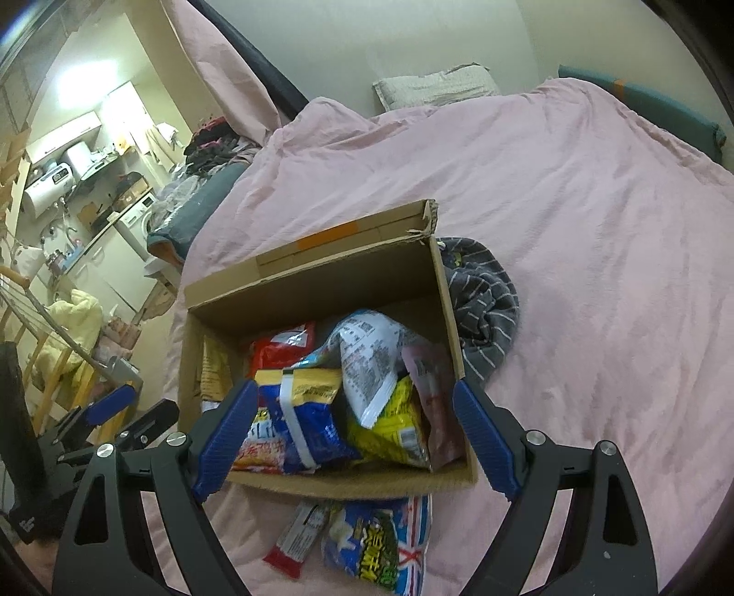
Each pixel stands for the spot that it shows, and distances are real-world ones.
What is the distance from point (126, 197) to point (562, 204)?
10.331 ft

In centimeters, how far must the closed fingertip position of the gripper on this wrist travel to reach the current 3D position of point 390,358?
10.3

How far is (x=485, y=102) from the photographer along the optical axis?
0.700 metres

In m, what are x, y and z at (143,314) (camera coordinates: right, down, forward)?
(-1.909, 0.097, 2.027)

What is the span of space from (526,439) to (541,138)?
2.502ft

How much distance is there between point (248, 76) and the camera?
77.2 centimetres

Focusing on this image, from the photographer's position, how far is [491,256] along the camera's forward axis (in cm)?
31.1

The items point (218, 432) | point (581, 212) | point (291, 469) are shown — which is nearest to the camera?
point (218, 432)

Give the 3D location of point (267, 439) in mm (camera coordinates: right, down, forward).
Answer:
(-82, 127, 234)

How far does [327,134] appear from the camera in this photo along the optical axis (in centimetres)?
82.3

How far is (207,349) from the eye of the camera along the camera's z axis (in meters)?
0.288

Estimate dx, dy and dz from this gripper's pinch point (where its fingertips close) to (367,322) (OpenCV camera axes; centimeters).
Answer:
(0.8, -2.1, 10.2)

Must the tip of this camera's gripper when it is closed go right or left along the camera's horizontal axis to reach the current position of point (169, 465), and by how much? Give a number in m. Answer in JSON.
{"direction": "left", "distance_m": 0.053}

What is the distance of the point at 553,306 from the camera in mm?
265

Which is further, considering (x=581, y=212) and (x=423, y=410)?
(x=581, y=212)

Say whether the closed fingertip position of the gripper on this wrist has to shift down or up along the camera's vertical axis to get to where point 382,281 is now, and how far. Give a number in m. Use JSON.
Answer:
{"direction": "up", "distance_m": 0.057}

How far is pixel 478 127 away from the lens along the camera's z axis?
647 millimetres

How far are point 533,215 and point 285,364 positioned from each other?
1.342 feet

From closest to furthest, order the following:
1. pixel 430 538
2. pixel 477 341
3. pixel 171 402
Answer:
pixel 171 402 < pixel 430 538 < pixel 477 341

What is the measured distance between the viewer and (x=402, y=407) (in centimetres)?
21.6

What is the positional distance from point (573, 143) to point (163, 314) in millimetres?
2509

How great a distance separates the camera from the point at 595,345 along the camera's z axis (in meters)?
0.214

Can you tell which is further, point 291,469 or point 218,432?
point 291,469

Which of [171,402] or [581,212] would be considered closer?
[171,402]

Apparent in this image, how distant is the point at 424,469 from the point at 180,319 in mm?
469

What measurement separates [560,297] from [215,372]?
40.5 cm

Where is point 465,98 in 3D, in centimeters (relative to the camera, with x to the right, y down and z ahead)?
(51.7, -96.6, 99.3)
